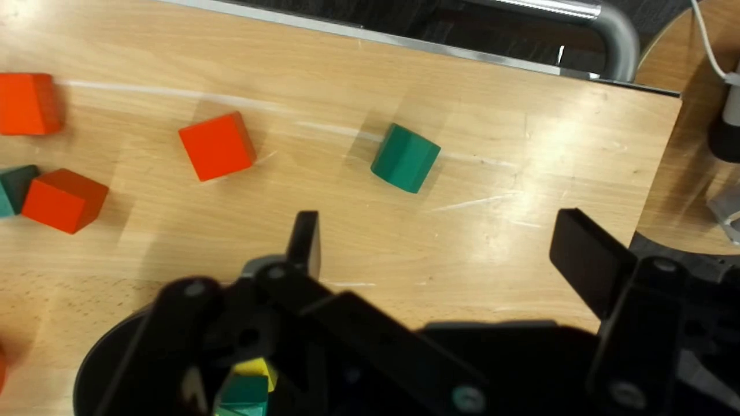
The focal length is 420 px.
**Would the green block near (x=407, y=152) go between two walls 1 inch apart?**
no

**How far is the cube near (x=217, y=142) located from the green block near (x=407, y=152) in inches? No need to be exact.**
5

